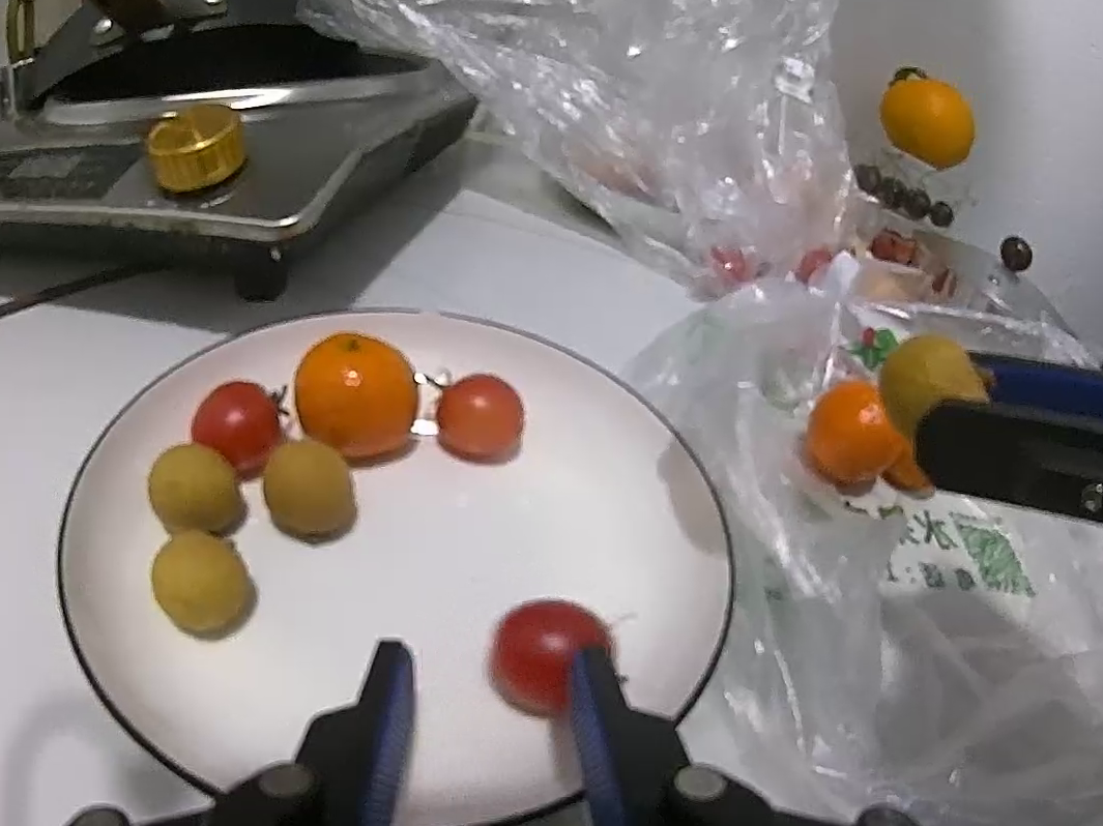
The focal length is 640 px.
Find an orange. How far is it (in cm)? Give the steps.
Position in the image: (355, 391)
Edges: (356, 332), (356, 464)
Apparent size = 464 - 332 = 132 px
Actual size: about 4.0 cm
Distance from the camera = focal length * actual size / apparent size = 640 * 4.0 / 132 = 19.4 cm
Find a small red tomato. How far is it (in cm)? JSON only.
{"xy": [549, 668], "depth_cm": 12.8}
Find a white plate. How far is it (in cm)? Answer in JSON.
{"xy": [455, 751], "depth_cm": 13.4}
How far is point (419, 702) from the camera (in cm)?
14.5
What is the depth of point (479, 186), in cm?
43.2
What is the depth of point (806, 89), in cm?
30.3
